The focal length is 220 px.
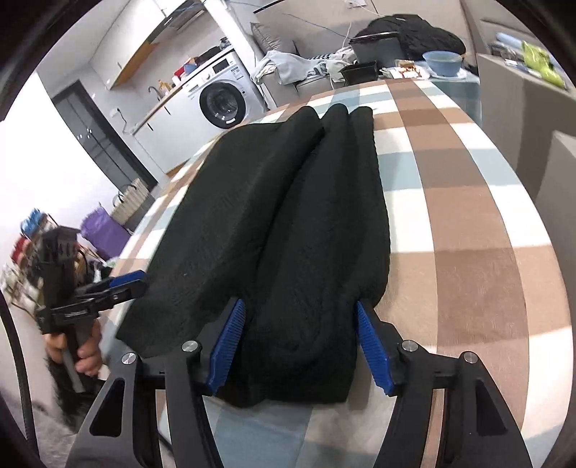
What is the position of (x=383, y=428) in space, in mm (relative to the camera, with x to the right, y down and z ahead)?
(47, 95, 83)

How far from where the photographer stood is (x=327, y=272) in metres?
0.13

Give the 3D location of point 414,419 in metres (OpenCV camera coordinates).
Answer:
(0.033, 0.047, 0.041)

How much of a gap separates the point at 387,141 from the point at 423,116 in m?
0.10

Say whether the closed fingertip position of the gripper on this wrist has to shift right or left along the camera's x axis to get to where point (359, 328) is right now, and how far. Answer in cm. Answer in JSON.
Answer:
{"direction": "right", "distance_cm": 3.2}

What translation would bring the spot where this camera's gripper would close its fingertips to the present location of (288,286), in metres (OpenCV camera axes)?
(-0.006, -0.015, 0.007)

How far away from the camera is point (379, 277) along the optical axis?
132 millimetres

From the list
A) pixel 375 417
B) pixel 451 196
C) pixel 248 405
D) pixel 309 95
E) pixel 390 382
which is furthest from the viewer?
pixel 309 95

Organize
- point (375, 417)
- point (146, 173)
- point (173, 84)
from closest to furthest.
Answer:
1. point (375, 417)
2. point (173, 84)
3. point (146, 173)

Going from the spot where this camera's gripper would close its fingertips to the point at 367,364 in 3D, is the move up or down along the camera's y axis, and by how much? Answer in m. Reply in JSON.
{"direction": "down", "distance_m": 0.029}

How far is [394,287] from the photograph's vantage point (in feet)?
0.45

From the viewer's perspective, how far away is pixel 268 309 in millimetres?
132

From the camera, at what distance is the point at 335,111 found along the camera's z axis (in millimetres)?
268

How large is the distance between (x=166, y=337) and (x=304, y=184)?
7.49 inches

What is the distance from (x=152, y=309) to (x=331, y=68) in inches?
67.03

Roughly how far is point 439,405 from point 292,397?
8.7cm

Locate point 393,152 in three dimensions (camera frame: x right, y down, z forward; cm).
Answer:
(11.4, -11.5, 22.2)

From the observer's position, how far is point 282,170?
7.32 inches

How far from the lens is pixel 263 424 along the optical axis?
0.360 feet

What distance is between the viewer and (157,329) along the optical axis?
179 mm

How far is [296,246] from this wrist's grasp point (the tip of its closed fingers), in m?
0.04

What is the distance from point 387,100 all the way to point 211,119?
90.23 inches

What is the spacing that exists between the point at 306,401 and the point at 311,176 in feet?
0.57

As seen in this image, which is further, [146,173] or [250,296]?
[146,173]

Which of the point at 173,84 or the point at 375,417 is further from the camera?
the point at 173,84

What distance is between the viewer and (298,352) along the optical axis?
0.11 m
